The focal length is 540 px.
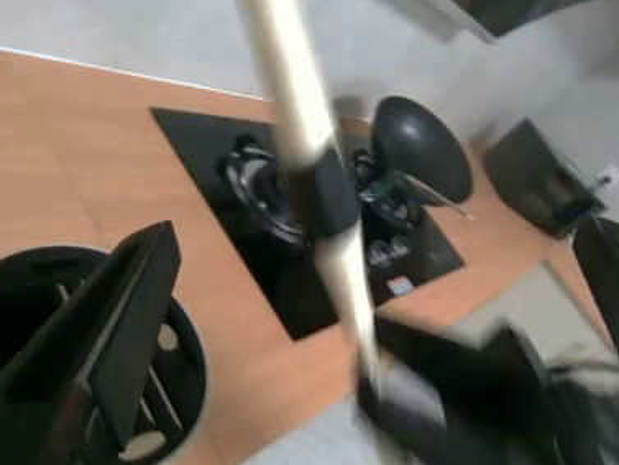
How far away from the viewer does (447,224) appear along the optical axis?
4.418 feet

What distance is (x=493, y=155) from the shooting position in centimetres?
193.3

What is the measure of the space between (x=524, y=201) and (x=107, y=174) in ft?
4.998

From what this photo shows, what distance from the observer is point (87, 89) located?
79.2 cm

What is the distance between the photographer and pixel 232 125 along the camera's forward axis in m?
0.989

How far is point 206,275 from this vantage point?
0.700 meters

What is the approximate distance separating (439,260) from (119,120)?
2.382 feet

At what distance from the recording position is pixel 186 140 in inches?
34.18

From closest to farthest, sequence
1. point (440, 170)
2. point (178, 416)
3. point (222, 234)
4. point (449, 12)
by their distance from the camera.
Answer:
point (178, 416) < point (222, 234) < point (449, 12) < point (440, 170)

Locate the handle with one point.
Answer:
[307, 122]

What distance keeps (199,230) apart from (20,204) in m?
0.231

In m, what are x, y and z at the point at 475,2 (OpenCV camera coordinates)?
(0.306, -0.423, 0.991)

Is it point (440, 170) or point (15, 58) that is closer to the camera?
point (15, 58)

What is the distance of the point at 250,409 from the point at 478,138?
1.575 m

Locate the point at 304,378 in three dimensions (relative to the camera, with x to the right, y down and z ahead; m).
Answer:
(-0.007, 0.193, 0.701)

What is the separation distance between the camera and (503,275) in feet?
4.772

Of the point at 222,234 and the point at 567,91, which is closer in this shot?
the point at 222,234

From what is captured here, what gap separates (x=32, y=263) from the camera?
0.295 meters
